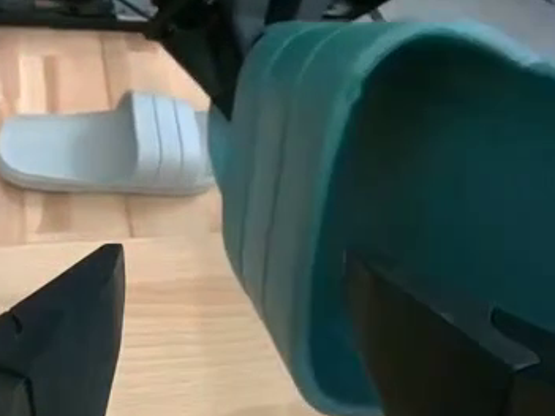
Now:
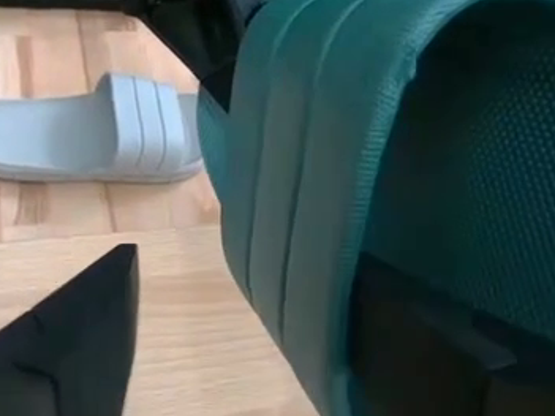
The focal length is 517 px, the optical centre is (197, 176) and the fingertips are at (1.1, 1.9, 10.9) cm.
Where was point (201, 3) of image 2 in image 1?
[213, 31]
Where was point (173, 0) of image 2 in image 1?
[188, 29]
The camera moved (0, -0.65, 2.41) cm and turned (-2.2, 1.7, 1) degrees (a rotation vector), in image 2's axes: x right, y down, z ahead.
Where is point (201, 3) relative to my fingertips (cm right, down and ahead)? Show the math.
Same point in image 1: (213, 31)
Lens distortion: small
Corrected for the turn = (213, 31) rotated by (2.2, -1.7, -1) degrees = (195, 9)
Disparity in x = 195 − 201 = -6 px, too small to triangulate
Depth by eye ≈ 18.6 cm
Right of the camera = (x − centre x) × depth ÷ focal length = (201 − 197) × 18.6 ÷ 517 = 0.1 cm
Down from the camera = (y − centre y) × depth ÷ focal length = (3 − 176) × 18.6 ÷ 517 = -6.2 cm
From the fingertips = (right, down, depth) − fingertips = (0.1, -6.2, 18.6) − (1.1, 1.9, 10.9) = (-1.0, -8.1, 7.7) cm
Between the fingers? no
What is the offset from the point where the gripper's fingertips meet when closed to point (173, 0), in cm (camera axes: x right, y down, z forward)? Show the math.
Same point in image 1: (188, 29)
Lens distortion: small
Corrected for the turn = (188, 29) rotated by (2.2, -1.7, -1) degrees = (170, 7)
Disparity in y = 7 − 0 = 7 px, too small to triangulate
Depth by eye ≈ 19.4 cm
Right of the camera = (x − centre x) × depth ÷ focal length = (173 − 197) × 19.4 ÷ 517 = -0.9 cm
Down from the camera = (y − centre y) × depth ÷ focal length = (0 − 176) × 19.4 ÷ 517 = -6.6 cm
From the fingertips = (right, down, depth) − fingertips = (-0.9, -6.6, 19.4) − (1.1, 1.9, 10.9) = (-2.0, -8.5, 8.5) cm
Between the fingers? no
